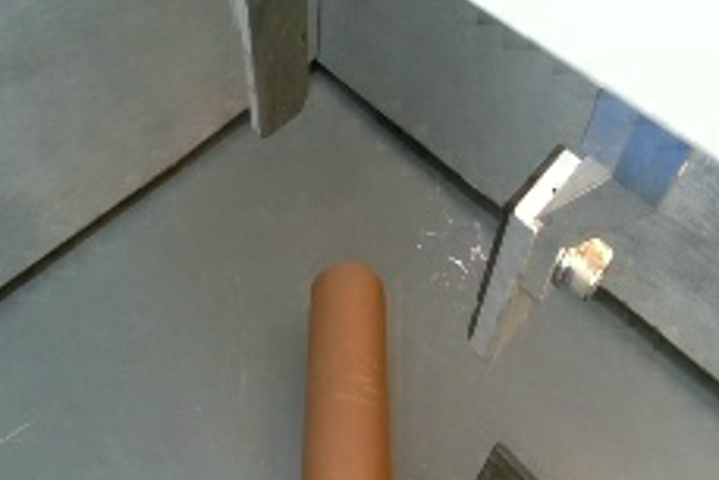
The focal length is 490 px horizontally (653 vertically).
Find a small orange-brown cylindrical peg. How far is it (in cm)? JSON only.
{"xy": [346, 415], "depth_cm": 21.2}
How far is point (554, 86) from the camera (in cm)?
29.8
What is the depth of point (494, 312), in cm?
12.3
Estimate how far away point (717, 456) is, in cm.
24.6
